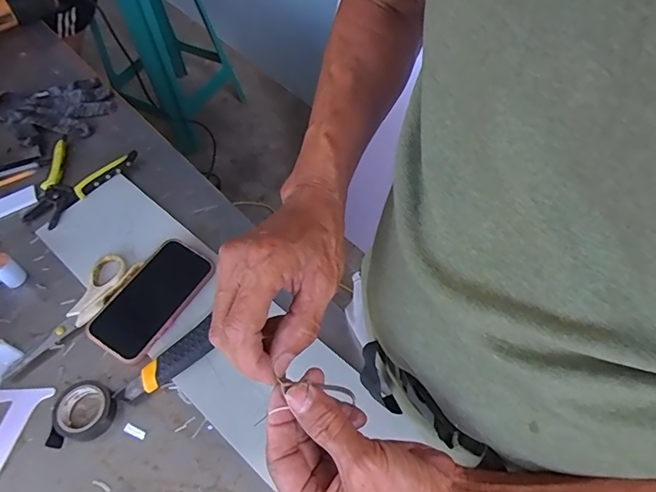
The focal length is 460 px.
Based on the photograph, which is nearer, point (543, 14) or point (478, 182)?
point (543, 14)

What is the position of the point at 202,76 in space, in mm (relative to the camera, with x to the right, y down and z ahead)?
(-558, -753, 2048)

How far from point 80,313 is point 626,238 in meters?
0.551

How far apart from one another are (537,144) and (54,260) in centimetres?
60.2

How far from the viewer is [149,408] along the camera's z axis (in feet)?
1.622

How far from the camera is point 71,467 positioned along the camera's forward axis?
1.534 feet

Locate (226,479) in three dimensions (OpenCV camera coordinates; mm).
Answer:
(-100, 228, 451)

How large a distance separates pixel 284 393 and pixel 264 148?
61.15 inches

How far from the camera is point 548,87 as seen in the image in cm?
19.3

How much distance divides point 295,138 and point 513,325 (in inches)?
64.44

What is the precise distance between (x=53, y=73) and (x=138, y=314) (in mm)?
550

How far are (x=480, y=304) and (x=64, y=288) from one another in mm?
527

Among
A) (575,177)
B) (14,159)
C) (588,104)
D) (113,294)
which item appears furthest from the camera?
(14,159)

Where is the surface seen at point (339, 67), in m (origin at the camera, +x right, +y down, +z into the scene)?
(0.009, -0.147, 0.379)

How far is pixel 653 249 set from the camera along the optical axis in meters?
0.193

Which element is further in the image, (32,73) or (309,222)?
(32,73)

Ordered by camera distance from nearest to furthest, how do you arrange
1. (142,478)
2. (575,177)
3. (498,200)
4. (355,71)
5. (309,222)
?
(575,177) < (498,200) < (309,222) < (355,71) < (142,478)

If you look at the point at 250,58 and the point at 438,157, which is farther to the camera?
the point at 250,58

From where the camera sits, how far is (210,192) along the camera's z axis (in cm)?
66.1

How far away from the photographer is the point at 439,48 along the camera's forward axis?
24.7 centimetres

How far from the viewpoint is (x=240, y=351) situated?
267mm

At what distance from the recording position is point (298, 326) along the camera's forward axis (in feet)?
0.931

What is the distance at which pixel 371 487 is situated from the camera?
249 mm
